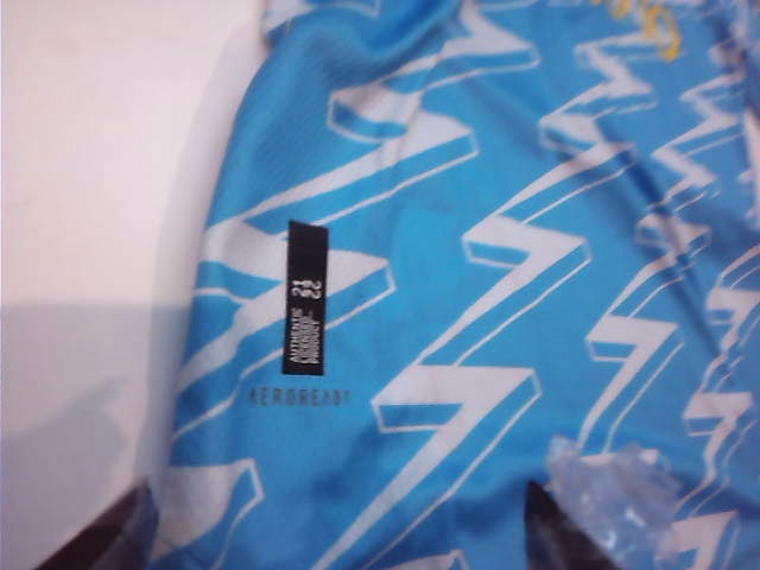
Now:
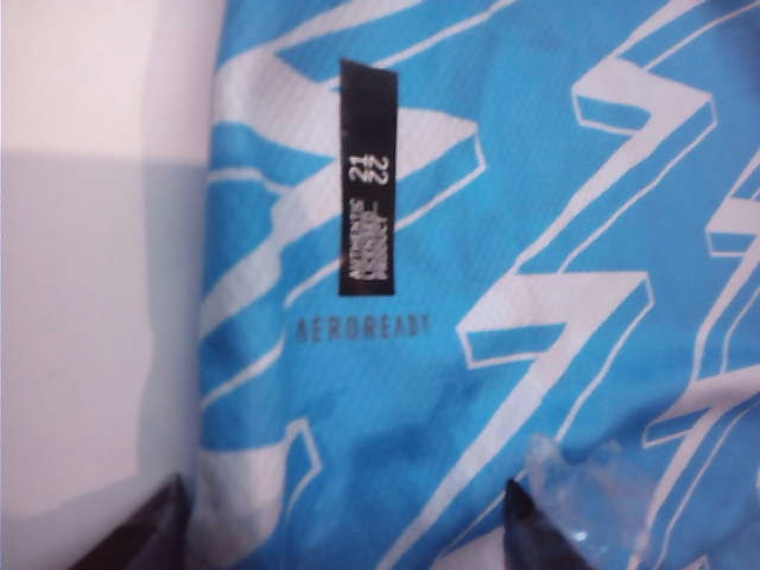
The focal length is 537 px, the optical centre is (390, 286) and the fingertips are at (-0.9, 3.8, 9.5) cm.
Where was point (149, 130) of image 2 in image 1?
[159, 268]
